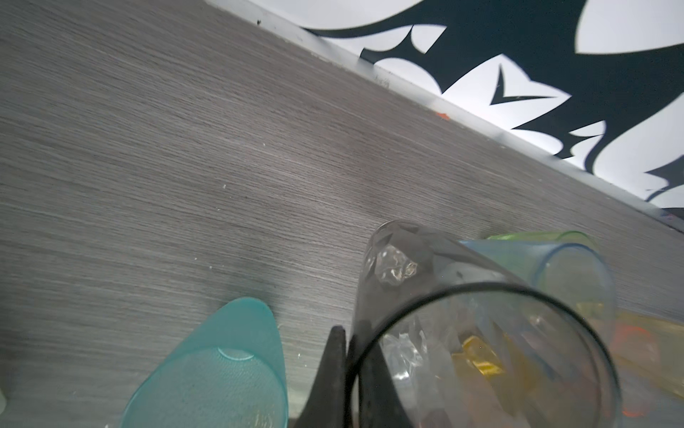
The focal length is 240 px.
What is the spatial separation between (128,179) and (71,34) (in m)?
0.124

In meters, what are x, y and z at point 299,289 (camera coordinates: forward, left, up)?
(0.249, 0.053, -0.083)

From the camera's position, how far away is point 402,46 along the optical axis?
27.2cm

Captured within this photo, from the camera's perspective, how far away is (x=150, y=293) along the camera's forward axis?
213 mm

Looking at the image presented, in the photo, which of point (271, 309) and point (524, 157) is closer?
point (271, 309)

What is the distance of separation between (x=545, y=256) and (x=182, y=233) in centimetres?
29.3

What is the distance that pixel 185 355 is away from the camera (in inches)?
4.82

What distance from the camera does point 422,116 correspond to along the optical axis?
298mm

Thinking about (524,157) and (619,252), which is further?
(619,252)

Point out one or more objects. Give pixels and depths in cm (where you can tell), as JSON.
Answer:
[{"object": "grey glass", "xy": [426, 266]}, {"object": "table", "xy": [185, 148], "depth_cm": 22.6}]

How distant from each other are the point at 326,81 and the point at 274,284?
211mm

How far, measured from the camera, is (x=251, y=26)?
24.7 centimetres

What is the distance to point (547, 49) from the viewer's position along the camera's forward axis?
0.762ft

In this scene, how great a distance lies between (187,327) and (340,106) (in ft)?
0.842

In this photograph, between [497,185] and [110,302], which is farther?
[497,185]

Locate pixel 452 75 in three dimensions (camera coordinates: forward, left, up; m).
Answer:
(0.291, -0.123, 0.147)

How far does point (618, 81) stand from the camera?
243 millimetres

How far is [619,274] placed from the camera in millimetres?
390
